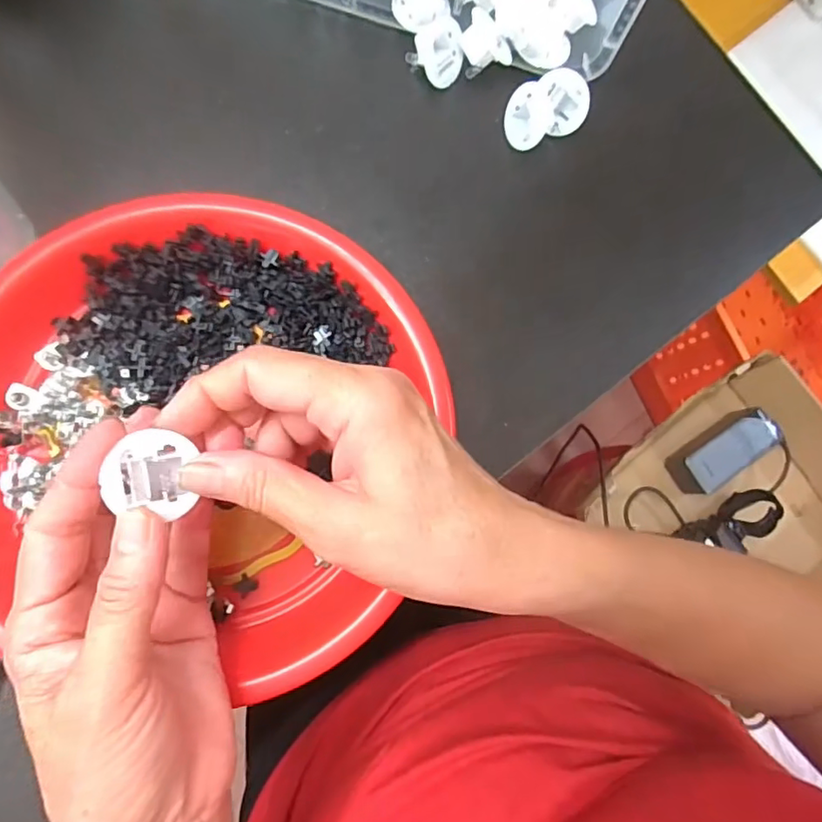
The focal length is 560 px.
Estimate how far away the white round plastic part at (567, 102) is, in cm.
31.6
